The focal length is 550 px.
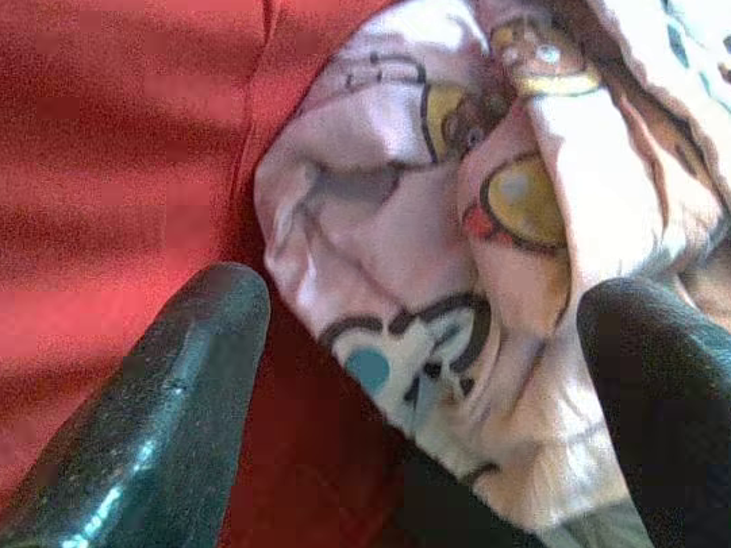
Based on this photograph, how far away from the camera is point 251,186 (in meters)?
0.309

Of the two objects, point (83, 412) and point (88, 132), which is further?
point (88, 132)

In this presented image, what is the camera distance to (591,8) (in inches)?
11.06

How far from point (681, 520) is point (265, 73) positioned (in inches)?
8.78

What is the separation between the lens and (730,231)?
0.869 feet

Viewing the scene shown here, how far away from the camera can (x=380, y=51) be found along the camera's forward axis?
31.4cm

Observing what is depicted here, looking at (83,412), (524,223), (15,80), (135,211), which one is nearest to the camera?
(83,412)

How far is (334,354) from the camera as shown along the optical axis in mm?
288

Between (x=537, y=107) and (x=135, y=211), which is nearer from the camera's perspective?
(x=135, y=211)

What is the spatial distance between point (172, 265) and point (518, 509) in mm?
213

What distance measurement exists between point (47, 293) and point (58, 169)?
49mm

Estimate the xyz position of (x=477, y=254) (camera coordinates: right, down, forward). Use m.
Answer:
(0.055, -0.010, 0.266)

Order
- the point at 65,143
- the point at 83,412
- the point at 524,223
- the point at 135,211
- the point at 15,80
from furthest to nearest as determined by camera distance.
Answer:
the point at 524,223
the point at 135,211
the point at 65,143
the point at 15,80
the point at 83,412

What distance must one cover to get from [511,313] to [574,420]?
7.2 centimetres

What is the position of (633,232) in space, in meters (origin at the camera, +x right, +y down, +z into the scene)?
(0.112, -0.017, 0.225)

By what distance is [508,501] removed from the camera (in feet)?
0.963

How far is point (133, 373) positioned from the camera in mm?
67

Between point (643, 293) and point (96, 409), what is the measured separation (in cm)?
8.0

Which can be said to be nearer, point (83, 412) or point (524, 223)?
point (83, 412)

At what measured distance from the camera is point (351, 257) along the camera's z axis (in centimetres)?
30.3

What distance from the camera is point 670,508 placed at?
7.4cm

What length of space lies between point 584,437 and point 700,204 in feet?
0.416

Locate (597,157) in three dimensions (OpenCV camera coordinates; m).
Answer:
(0.103, -0.052, 0.238)
